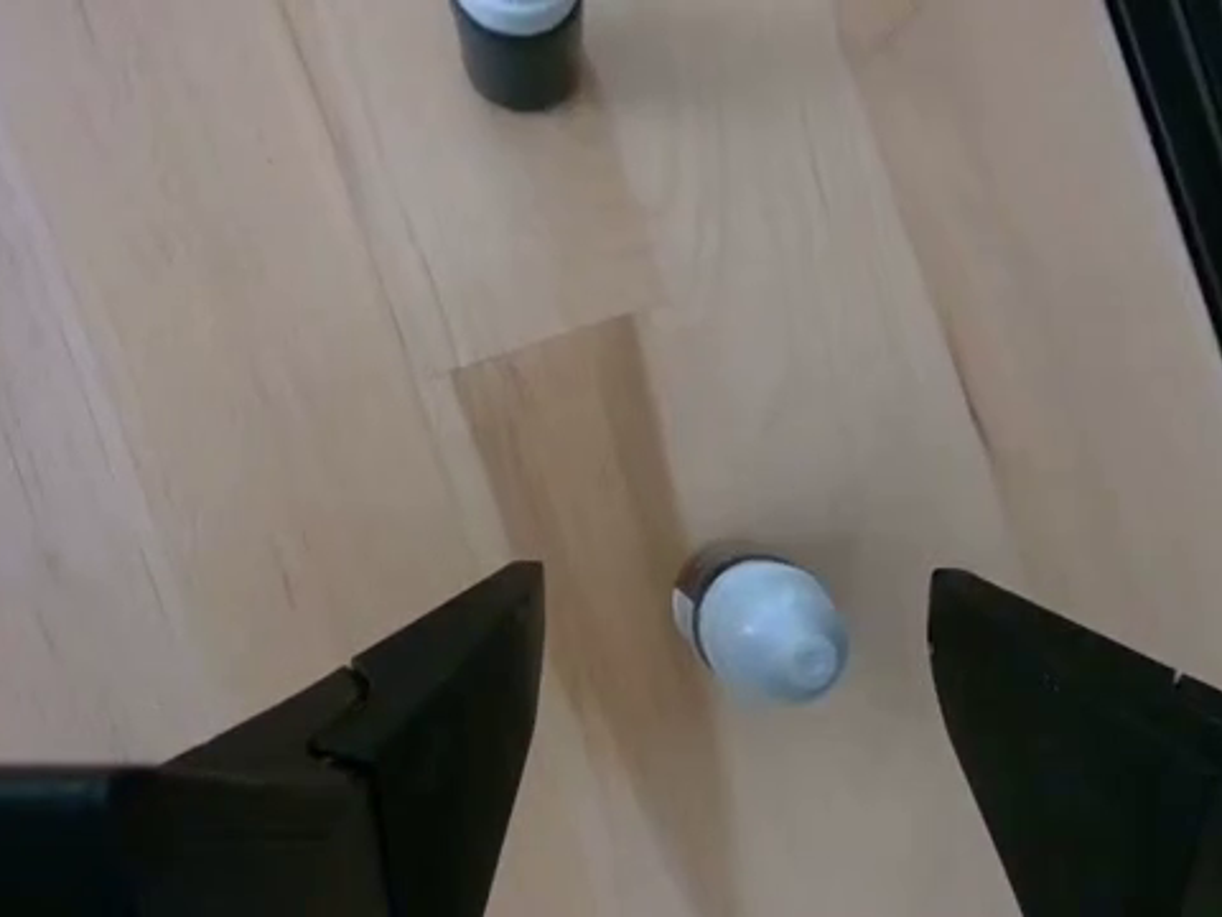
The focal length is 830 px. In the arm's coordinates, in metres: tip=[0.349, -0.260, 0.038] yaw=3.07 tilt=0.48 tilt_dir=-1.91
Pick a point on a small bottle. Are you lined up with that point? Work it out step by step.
Small bottle: at (754, 610)
Spot straight below the gripper: (754, 609)
Gap right in the image ≈ -0.002 m
Gap up in the image ≈ 0.001 m
Image right, in the arm's axes = (cos(yaw), sin(yaw)) = (cos(3.07), sin(3.07)) = (-0.997, 0.072)
Image up, in the arm's axes = (-sin(yaw), cos(yaw)) = (-0.072, -0.997)
Move = gap right × image right + gap up × image up = -0.002 × (-0.997, 0.072) + 0.001 × (-0.072, -0.997) = (0.002, -0.001) m
Goal = tip + move = (0.349, -0.260) + (0.002, -0.001) = (0.351, -0.261) m
Length of the move = √(0.002² + (-0.001)²) = 0.002 m
Lined up (within 0.02 m)? 0.002 < 0.02, so yes
